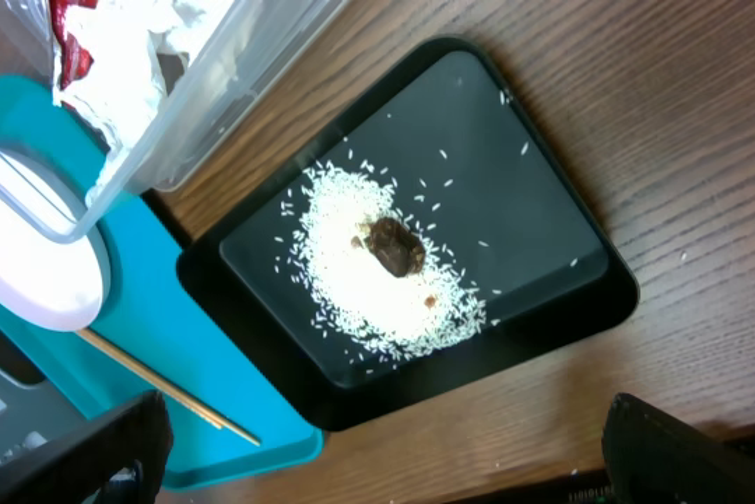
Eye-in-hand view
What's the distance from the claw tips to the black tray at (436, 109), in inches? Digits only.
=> 8.3
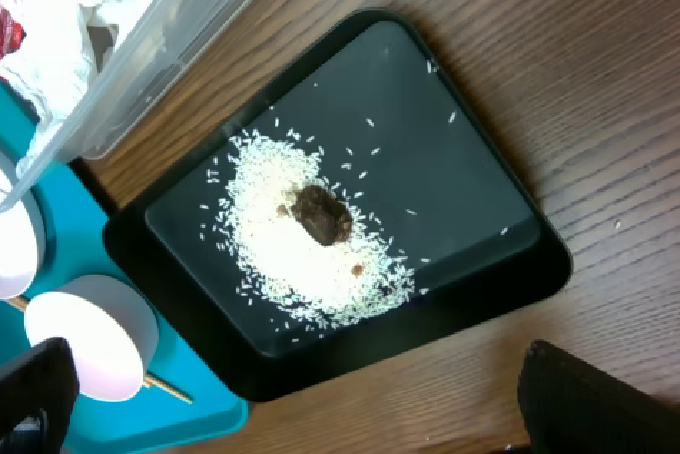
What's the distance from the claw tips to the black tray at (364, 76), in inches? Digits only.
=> 8.3
